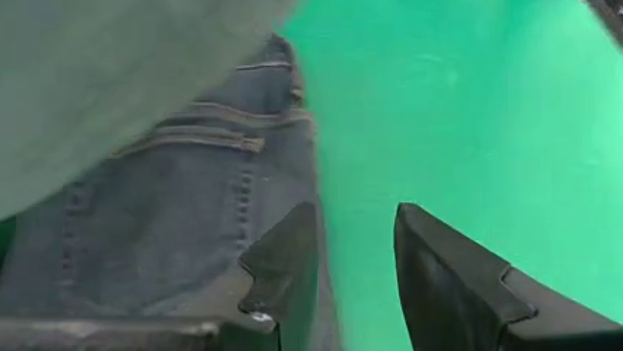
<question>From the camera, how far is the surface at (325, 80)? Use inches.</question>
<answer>~18.1 inches</answer>
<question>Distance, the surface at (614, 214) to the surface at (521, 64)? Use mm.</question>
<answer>~168 millimeters</answer>
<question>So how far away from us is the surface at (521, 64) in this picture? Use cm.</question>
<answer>~46.1 centimeters</answer>
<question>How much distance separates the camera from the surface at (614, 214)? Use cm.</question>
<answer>~37.2 centimeters</answer>
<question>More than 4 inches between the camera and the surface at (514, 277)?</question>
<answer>no</answer>
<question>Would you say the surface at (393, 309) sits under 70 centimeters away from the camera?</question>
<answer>yes</answer>
